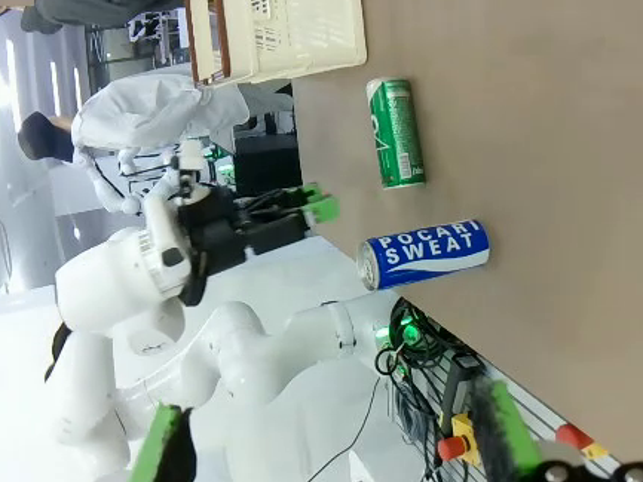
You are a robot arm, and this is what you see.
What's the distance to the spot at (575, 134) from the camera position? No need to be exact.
approx. 15 inches
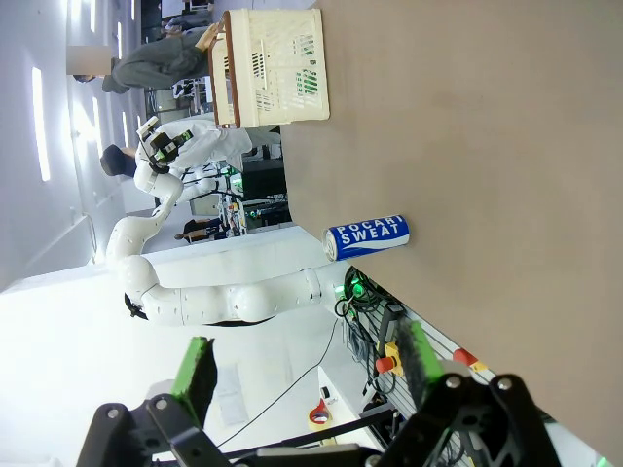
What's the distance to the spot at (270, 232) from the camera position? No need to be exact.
approx. 87 inches
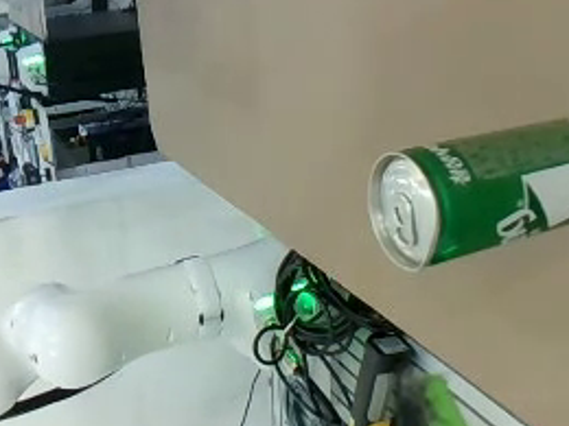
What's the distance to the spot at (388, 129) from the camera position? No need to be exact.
approx. 23 inches
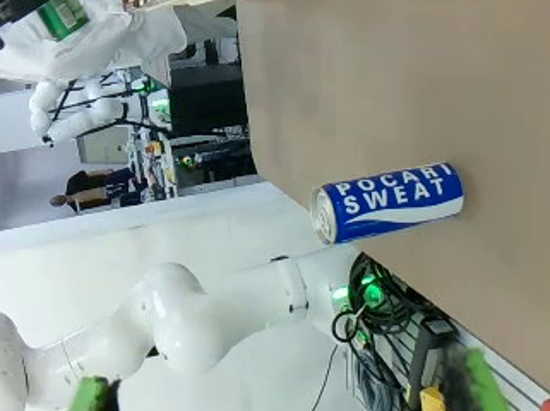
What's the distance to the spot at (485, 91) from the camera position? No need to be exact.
approx. 19 inches
